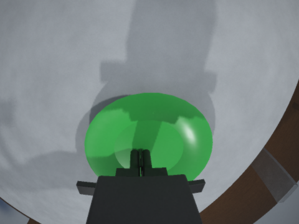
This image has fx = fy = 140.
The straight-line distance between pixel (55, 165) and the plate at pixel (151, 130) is 15.6 cm.
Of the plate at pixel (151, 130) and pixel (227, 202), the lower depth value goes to the plate at pixel (151, 130).
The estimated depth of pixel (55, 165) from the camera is 17.3 cm.
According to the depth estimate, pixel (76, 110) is 14.2 cm from the camera.
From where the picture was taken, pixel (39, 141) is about 15.6 cm away.
